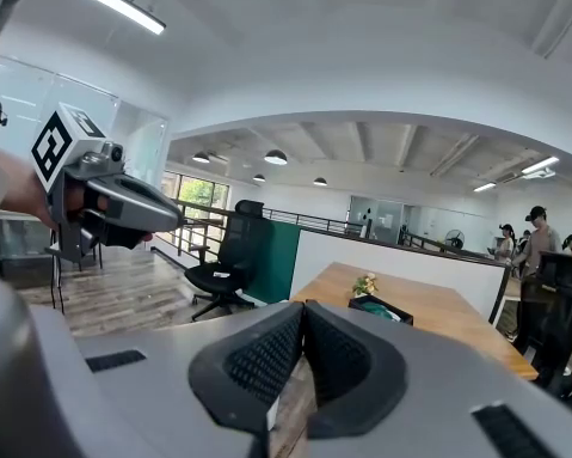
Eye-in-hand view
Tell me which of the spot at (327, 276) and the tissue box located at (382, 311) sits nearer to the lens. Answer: the tissue box located at (382, 311)
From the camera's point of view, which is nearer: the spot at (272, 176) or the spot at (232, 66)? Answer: the spot at (232, 66)
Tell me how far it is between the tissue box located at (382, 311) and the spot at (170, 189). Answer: 688 cm
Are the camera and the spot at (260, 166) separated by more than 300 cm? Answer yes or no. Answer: yes
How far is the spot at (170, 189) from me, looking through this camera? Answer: 567 cm
